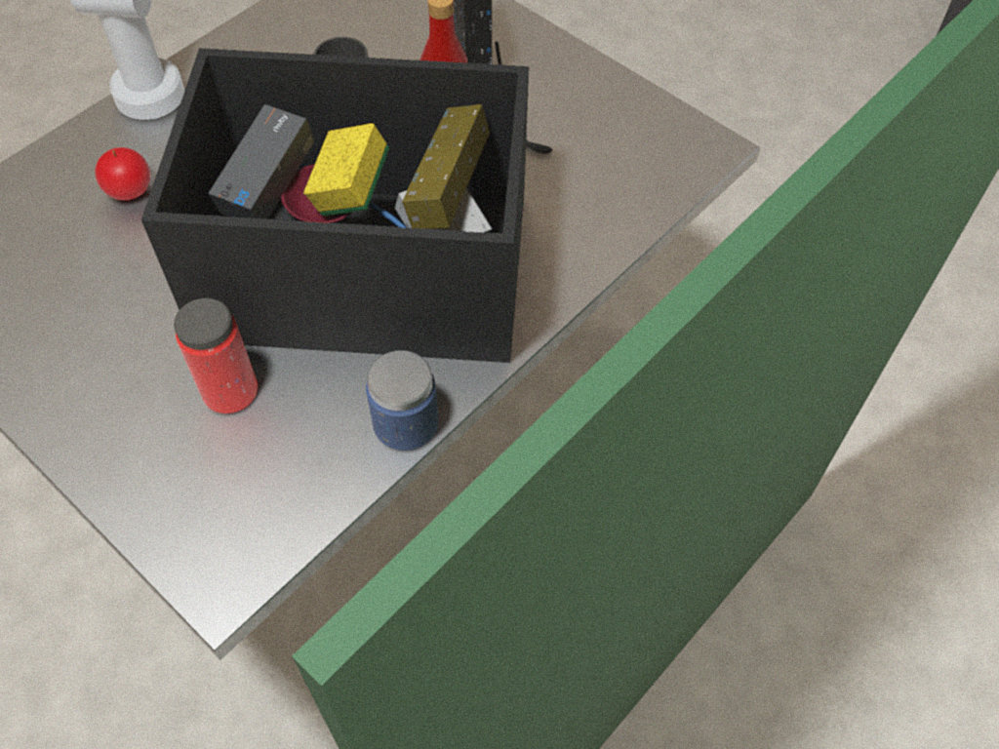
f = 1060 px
Determine whether the jar at pixel 216,355 is positioned at a distance of less than 30 inches from the camera. Answer yes or no. -> No.
The sponge at pixel 346,170: less than 20 inches from camera? Answer yes or no. -> No.
What distance is there between the sponge at pixel 346,170 and the jar at pixel 216,355? -> Roughly 9.5 inches.
